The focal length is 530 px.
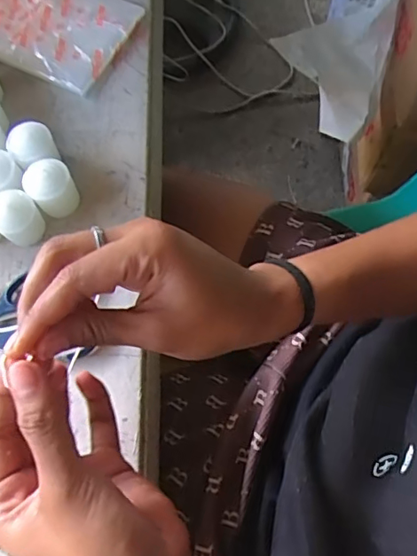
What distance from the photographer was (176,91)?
1418mm

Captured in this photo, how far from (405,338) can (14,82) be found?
1.429 ft

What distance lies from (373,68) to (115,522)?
732mm

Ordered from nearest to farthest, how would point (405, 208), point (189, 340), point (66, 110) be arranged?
point (189, 340) < point (66, 110) < point (405, 208)

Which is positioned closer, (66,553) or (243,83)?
(66,553)

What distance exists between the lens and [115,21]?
0.524m

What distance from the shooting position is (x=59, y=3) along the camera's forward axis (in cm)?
53.8

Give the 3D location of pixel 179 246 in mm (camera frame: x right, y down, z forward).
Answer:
(-14, -15, 256)

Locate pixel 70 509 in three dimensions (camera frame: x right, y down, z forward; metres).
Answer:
(-0.059, 0.099, 0.226)

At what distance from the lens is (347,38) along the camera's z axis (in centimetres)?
75.8

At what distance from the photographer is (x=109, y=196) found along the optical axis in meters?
0.467

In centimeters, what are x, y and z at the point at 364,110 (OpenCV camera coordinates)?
(24.1, -25.9, 81.6)

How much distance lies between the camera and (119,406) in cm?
40.0

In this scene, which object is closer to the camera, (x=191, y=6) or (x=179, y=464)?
(x=179, y=464)

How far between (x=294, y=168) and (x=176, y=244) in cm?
114.8

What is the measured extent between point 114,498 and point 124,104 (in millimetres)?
379

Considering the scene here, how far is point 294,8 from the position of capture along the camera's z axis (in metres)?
1.551

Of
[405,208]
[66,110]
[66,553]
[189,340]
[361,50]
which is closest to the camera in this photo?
[66,553]

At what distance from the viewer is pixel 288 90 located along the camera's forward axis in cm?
141.5

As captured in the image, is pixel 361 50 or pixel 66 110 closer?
pixel 66 110

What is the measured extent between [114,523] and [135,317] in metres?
0.093

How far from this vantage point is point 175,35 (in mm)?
1401

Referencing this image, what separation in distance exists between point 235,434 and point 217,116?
43.92 inches
